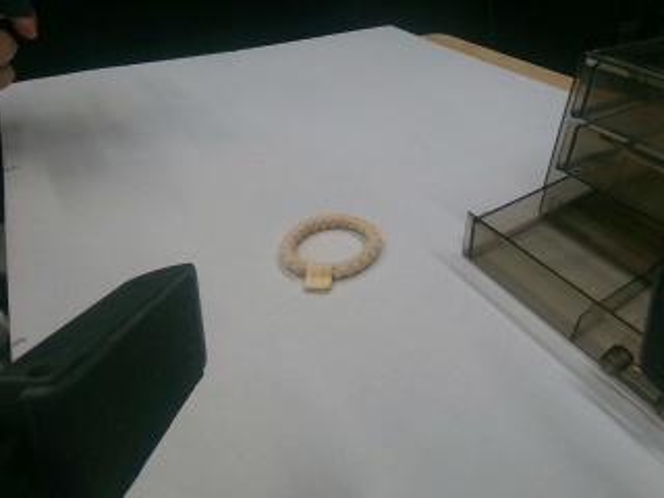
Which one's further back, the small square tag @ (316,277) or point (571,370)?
Of the pair the small square tag @ (316,277) and point (571,370), the one farther out is the small square tag @ (316,277).
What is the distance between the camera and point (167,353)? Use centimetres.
In camera coordinates, point (167,353) has a depth of 8.1 cm.
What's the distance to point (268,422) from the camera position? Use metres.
Point (268,422) appears at a camera distance of 0.183 m.
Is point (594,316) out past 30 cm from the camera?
no
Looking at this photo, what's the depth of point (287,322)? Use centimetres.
Point (287,322) has a depth from the camera of 22.5 cm.
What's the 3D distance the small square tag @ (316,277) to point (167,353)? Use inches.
The estimated distance from point (167,353) to the small square tag @ (316,277) is 6.5 in.
